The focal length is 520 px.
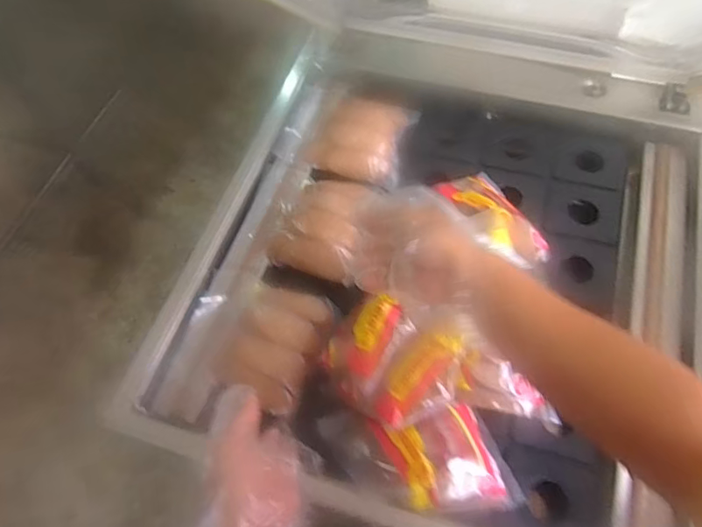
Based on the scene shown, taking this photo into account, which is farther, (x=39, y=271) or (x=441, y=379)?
(x=39, y=271)

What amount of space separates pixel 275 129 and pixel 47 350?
47.63 inches

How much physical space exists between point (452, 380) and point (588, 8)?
51.0cm

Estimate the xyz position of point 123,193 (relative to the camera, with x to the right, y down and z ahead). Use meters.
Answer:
(-0.764, -0.234, 1.740)

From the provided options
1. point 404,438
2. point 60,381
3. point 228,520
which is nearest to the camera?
point 228,520

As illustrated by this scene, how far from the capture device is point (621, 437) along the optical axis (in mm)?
314

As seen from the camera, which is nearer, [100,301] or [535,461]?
[535,461]

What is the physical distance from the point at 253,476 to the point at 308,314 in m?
0.218

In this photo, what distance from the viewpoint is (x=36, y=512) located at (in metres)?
1.292

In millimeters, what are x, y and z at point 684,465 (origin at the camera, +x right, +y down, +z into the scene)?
(188, 114, 291)

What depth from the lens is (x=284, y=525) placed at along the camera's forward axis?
1.271ft

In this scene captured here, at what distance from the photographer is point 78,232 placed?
1.683 metres

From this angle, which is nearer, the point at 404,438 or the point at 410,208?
the point at 410,208

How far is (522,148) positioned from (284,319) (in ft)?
1.339

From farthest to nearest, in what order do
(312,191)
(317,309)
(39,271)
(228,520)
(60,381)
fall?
(39,271)
(60,381)
(312,191)
(317,309)
(228,520)

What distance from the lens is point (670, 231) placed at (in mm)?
613

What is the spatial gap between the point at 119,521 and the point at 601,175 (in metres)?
1.269

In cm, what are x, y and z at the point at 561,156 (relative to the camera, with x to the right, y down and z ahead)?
(28.4, -14.5, 69.8)

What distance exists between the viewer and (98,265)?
1.627m

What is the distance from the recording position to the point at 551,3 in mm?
684

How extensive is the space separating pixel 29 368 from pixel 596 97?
159.1 centimetres

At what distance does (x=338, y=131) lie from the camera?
70.5 centimetres

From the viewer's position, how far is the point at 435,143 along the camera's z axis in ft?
2.440
